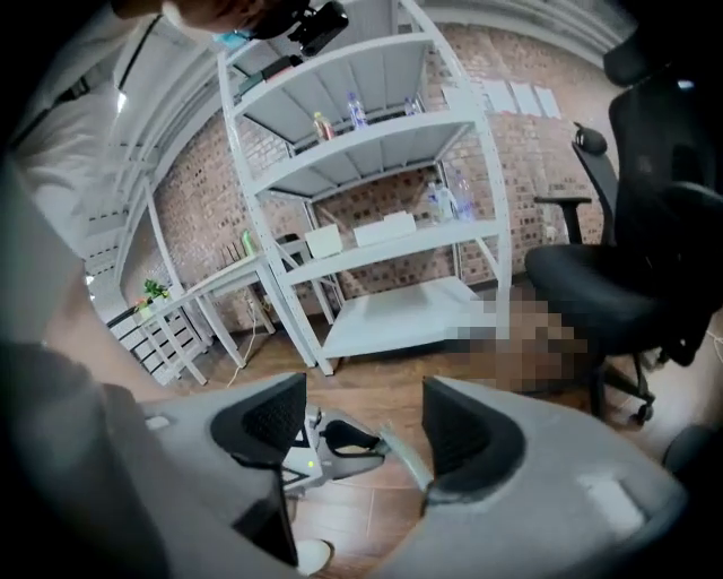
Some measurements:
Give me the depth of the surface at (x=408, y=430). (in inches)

About 20.2 in.

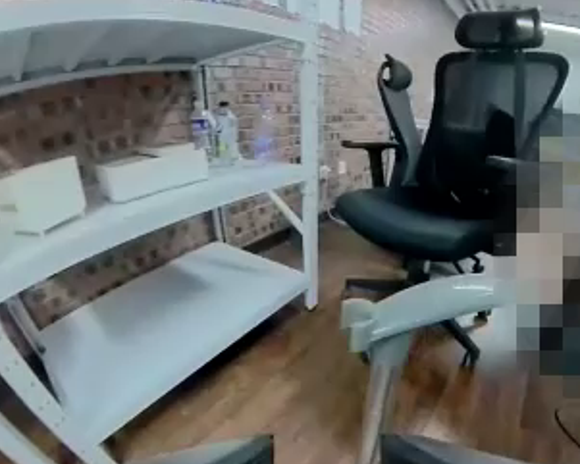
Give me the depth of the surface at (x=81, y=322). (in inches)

About 36.1 in.

